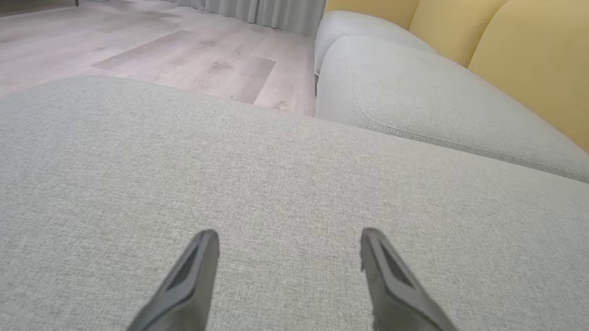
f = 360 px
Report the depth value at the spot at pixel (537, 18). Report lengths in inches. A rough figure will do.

Approximately 48 in

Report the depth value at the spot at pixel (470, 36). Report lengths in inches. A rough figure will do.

Approximately 66 in

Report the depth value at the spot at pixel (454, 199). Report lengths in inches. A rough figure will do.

Approximately 13 in

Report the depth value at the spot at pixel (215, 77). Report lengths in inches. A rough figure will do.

Approximately 72 in

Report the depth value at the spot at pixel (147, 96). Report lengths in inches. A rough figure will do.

Approximately 17 in

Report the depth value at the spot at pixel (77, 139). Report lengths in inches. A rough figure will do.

Approximately 12 in

